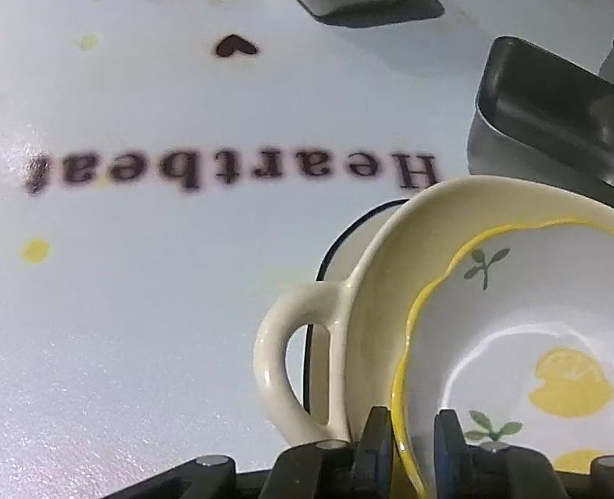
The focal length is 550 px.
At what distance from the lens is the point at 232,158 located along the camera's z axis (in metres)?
0.279

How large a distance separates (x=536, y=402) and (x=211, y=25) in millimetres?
302

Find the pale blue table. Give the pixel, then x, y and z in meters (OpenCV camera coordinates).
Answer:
(88, 213), at (-0.106, -0.019, 0.249)

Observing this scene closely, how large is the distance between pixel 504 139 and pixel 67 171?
0.723 feet

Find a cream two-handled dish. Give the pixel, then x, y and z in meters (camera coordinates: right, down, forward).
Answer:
(359, 287), at (0.016, 0.012, 0.167)

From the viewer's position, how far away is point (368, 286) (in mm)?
170

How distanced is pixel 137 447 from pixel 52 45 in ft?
0.860

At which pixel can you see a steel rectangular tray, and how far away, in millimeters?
(571, 126), 326 millimeters

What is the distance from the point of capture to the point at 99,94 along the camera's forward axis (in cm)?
29.5

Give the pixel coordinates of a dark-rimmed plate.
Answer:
(338, 249)

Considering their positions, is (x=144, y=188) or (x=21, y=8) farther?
(x=21, y=8)

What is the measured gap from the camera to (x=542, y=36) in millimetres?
410

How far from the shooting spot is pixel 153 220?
252 mm

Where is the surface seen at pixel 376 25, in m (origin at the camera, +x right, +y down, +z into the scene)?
(0.044, -0.163, 0.371)

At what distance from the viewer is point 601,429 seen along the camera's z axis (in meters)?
0.180

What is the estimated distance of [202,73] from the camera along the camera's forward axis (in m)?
0.314

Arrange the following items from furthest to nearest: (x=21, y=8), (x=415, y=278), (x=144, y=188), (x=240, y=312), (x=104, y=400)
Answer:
(x=21, y=8) → (x=144, y=188) → (x=240, y=312) → (x=104, y=400) → (x=415, y=278)

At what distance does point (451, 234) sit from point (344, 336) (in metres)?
0.060

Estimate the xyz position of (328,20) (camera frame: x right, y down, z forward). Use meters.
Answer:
(0.010, -0.162, 0.365)

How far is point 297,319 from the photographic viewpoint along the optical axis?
153 millimetres

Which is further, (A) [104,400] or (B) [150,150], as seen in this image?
(B) [150,150]
